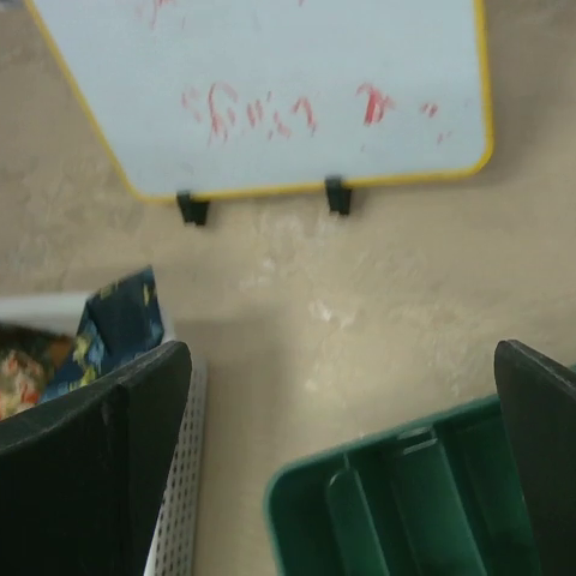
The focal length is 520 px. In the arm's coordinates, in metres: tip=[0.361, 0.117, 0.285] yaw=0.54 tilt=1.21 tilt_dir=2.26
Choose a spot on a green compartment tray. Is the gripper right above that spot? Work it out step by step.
Green compartment tray: pixel (399, 504)
Where the gripper would land: (456, 404)
Error right in the image: about -0.058 m
Error up in the image: about -0.066 m
Image right, in the arm's axes = (cos(yaw), sin(yaw)) = (cos(0.54), sin(0.54)) = (0.858, 0.514)
Image up, in the arm's axes = (-sin(yaw), cos(yaw)) = (-0.514, 0.858)
Move = error right * image right + error up * image up = -0.058 * (0.858, 0.514) + (-0.066) * (-0.514, 0.858) = (-0.016, -0.086) m
Goal = tip + move = (0.361, 0.117) + (-0.016, -0.086) = (0.345, 0.031) m
Distance to move = sqrt((-0.016)^2 + (-0.086)^2) = 0.087 m
Lined up (within 0.02 m)? 0.087 >= 0.02, so no
